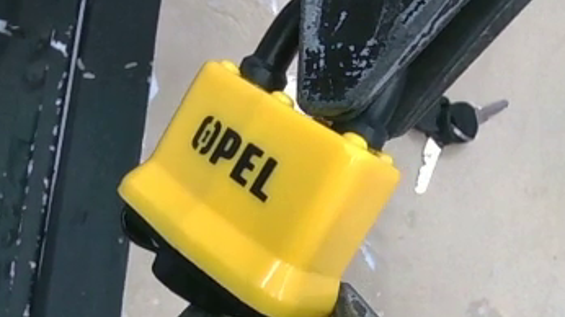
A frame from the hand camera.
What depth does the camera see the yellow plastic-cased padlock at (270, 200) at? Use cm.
about 11.3 centimetres
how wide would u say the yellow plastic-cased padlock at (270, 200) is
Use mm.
about 44 millimetres
